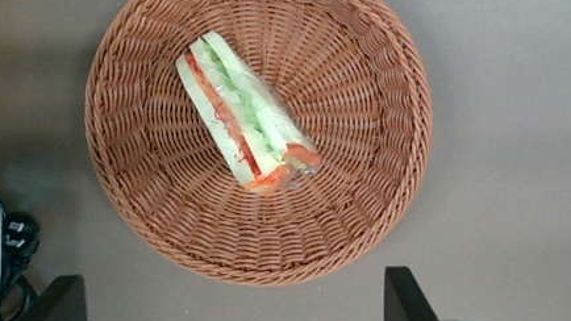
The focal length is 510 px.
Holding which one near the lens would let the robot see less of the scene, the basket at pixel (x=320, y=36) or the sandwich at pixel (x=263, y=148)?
the basket
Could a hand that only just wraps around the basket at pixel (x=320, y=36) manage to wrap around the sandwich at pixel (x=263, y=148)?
yes
